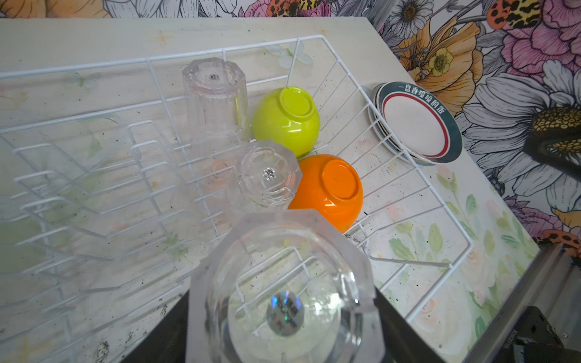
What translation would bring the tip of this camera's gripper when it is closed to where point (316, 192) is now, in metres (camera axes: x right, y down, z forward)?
(0.042, -0.031, 0.156)

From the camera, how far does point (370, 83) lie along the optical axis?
499 millimetres

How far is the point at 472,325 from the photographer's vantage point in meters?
0.326

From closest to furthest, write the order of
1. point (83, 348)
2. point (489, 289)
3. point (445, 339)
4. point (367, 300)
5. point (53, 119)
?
point (367, 300) < point (83, 348) < point (53, 119) < point (445, 339) < point (489, 289)

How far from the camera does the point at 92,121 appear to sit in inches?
11.04

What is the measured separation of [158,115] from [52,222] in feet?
0.564

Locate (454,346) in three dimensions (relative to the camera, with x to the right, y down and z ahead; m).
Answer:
(0.257, 0.239, 0.304)

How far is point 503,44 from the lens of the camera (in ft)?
1.494

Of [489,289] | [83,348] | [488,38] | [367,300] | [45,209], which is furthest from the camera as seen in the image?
[488,38]

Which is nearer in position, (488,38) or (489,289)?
(489,289)

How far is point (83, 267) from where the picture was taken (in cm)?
22.0

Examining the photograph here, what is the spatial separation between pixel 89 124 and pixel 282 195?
289mm

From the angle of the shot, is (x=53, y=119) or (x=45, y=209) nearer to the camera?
(x=45, y=209)

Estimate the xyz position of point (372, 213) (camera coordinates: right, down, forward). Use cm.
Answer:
(15.5, 6.2, 35.0)

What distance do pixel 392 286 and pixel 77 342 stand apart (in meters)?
0.384

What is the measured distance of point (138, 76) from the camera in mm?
327

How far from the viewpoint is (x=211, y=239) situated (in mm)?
266

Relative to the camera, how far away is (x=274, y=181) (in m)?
0.198

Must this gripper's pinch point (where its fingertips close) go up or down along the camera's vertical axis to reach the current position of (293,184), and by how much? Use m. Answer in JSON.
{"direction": "up", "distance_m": 0.042}

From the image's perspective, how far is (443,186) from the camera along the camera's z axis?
0.430 meters

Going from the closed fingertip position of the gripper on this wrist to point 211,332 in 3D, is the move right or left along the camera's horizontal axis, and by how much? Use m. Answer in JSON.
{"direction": "left", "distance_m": 0.021}

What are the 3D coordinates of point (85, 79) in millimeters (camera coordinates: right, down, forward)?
(-291, -131, 301)

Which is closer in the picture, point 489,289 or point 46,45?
point 46,45

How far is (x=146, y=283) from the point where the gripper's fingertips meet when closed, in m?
0.214

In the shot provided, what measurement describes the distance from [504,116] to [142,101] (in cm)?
76.6

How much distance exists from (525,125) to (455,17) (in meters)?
0.294

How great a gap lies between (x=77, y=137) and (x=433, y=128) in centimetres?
62.9
